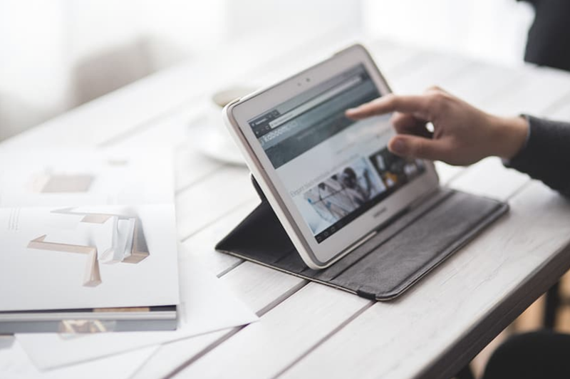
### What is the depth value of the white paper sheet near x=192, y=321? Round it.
102 cm.

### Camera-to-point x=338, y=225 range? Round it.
112 cm.

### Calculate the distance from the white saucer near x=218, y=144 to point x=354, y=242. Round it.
25 cm.

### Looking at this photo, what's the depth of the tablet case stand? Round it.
112 cm.

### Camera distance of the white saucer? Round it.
131 cm.

